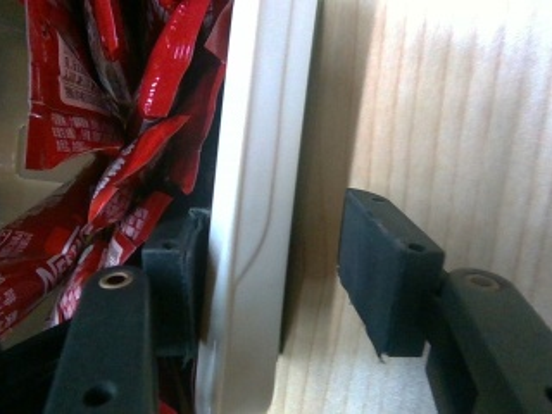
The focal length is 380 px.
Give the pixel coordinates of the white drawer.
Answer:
(256, 207)

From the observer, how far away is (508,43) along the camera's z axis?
9.7cm

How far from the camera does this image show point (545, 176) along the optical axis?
91mm

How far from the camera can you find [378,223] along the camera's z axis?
82mm

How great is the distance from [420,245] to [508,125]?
1.85 inches

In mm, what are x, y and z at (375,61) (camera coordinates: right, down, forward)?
(32, -47, 124)

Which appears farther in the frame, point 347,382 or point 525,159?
point 347,382

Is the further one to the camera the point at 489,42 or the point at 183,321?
the point at 489,42

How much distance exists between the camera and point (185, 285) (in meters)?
0.071

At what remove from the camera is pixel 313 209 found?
5.57 inches

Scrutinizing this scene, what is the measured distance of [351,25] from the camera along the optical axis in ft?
0.432

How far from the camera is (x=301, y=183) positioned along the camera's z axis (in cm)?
14.6

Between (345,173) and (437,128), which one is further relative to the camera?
(345,173)

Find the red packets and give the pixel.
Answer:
(107, 130)

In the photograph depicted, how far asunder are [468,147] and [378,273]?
1.88 inches

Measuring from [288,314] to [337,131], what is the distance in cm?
7.3

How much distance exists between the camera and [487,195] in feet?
0.327

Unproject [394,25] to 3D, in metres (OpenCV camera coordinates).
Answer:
(0.036, -0.057, 0.120)
